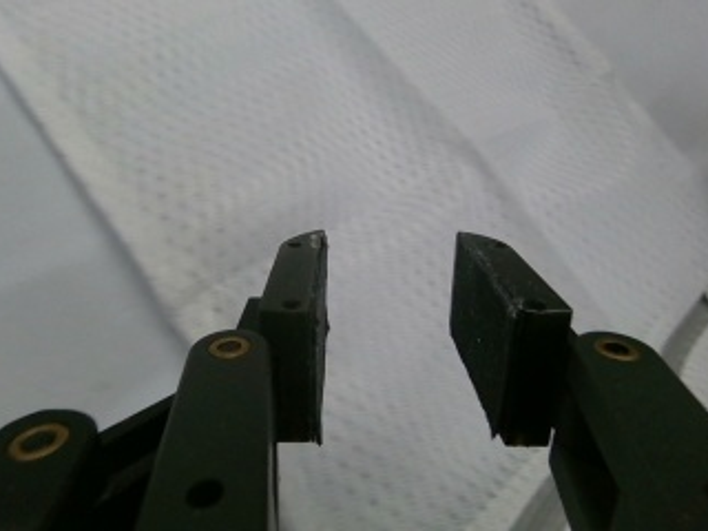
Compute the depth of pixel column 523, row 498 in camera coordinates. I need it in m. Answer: 0.167 meters
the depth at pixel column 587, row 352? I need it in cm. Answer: 7.3 centimeters
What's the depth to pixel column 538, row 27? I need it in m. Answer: 0.286 meters
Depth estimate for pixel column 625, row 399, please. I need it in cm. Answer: 6.3 centimeters
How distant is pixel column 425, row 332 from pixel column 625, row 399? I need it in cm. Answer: 11.6 centimeters
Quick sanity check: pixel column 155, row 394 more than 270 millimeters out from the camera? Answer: No
